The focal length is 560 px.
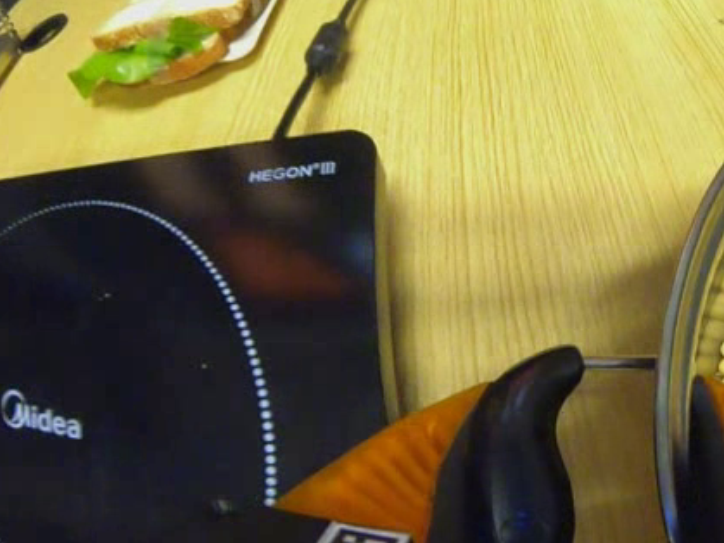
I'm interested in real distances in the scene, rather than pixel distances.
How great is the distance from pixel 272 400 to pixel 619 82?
0.24m

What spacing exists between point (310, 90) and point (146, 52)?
12.6 centimetres

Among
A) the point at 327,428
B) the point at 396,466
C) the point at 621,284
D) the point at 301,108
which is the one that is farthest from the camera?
the point at 301,108

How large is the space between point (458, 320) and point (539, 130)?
0.11 metres

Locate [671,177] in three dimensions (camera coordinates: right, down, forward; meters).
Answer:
(0.135, -0.045, 0.212)

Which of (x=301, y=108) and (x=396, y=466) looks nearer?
(x=396, y=466)

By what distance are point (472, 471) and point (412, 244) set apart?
0.14 meters

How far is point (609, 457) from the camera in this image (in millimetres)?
174

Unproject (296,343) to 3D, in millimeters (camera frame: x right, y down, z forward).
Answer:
(-22, 26, 176)

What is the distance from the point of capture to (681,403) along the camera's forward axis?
103 millimetres

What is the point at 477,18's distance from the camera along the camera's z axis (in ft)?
0.99

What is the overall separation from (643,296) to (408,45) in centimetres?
21.2

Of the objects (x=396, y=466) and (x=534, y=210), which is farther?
(x=534, y=210)

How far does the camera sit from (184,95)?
1.071ft

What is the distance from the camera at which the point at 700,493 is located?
0.289 feet

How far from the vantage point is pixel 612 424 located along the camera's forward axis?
17.9 cm

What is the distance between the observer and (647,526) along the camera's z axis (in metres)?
0.16

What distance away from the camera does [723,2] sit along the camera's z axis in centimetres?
25.4

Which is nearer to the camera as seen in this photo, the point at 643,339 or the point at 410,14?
the point at 643,339

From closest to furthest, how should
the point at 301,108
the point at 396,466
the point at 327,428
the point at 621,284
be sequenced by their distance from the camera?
the point at 396,466 < the point at 327,428 < the point at 621,284 < the point at 301,108

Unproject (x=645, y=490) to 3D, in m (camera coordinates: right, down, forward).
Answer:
(0.087, 0.093, 0.164)

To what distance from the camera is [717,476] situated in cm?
8.6

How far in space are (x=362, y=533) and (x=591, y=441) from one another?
12.3cm
